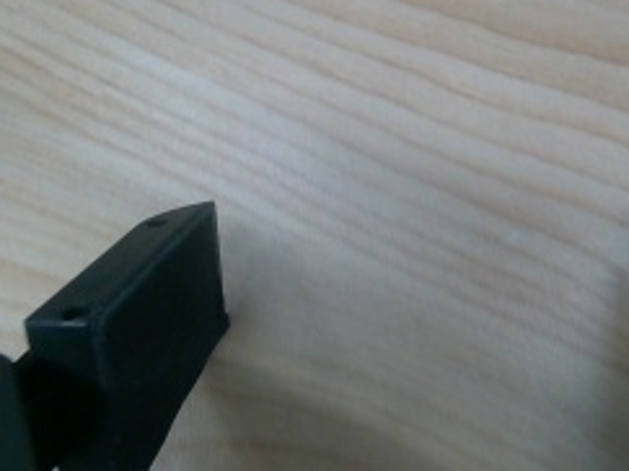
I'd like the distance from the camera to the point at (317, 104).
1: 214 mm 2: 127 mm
2
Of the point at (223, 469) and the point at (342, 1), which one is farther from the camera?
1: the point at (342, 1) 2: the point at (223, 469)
1
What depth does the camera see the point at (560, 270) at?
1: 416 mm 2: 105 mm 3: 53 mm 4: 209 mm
2
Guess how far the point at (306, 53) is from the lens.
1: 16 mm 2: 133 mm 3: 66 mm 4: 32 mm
2
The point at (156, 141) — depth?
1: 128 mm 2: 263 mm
1
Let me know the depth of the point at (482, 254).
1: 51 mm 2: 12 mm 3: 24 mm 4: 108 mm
4
